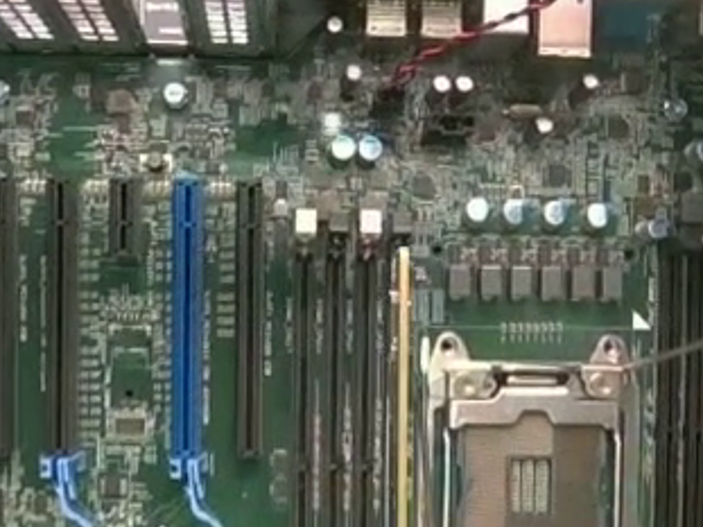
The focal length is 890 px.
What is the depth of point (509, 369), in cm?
30.1
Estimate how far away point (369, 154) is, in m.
0.29
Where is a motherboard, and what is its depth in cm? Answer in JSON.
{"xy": [335, 335], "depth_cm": 29.8}
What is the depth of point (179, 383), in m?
0.29
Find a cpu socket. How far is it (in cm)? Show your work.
Position in the image: (532, 444)
Endpoints: (421, 481), (634, 484)
Apparent size = sqrt((634 - 421)^2 + (484 - 481)^2) = 213 px
True size: about 7.4 cm
Depth = focal length * true size / apparent size = 890 * 7.4 / 213 = 30.9 cm
